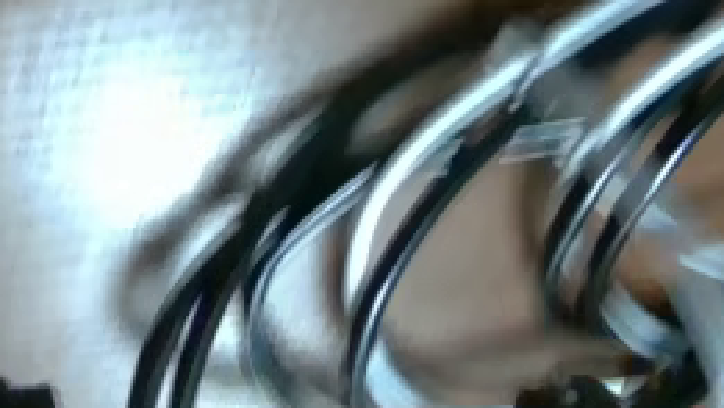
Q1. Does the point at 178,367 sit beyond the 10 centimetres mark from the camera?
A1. Yep

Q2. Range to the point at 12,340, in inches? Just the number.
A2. 6.1

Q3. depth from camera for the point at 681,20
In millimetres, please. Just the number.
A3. 146

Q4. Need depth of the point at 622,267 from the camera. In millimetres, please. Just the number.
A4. 181

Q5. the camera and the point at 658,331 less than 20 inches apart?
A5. Yep

